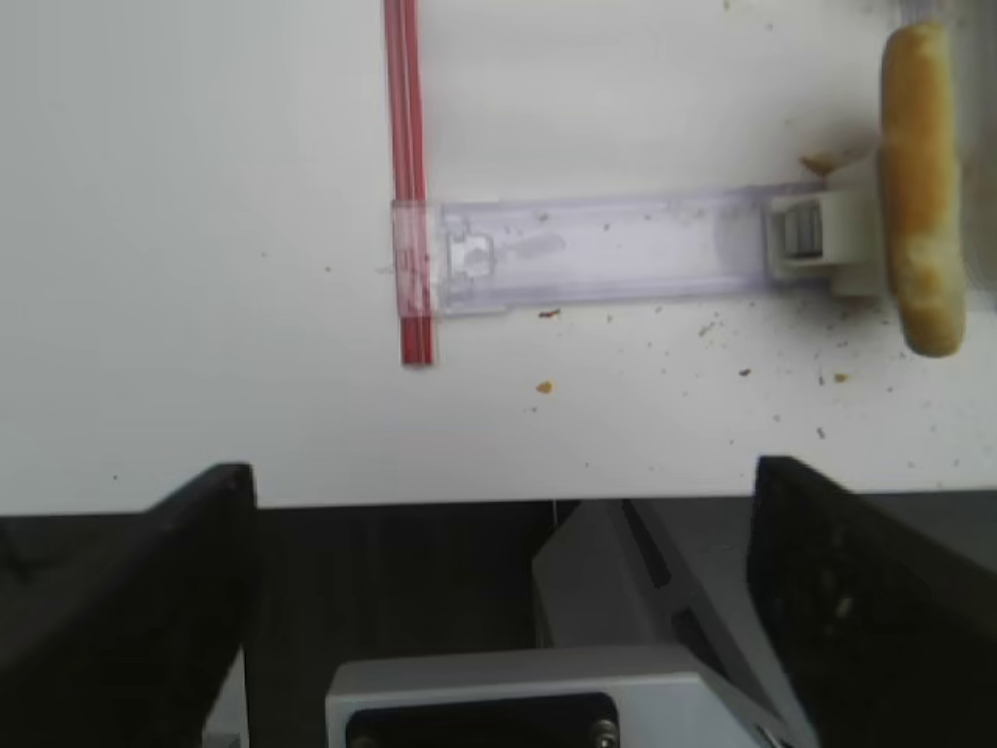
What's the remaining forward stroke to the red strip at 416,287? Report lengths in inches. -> 5.6 inches or so.
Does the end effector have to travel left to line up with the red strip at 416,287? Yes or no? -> yes
